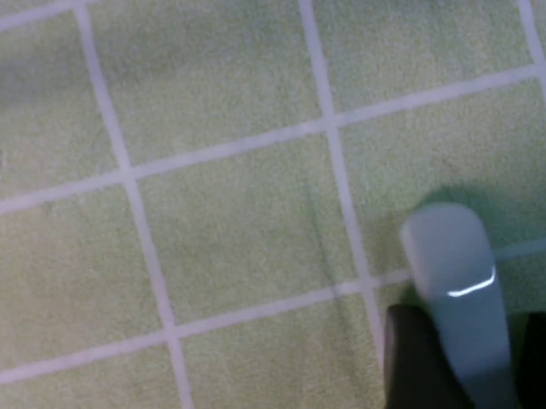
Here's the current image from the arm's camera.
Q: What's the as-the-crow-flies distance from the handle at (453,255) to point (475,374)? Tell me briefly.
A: Roughly 1 inch in a straight line.
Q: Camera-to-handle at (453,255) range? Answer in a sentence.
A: I'd say 4 inches.
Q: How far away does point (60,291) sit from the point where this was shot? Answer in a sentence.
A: It's about 5 inches away.
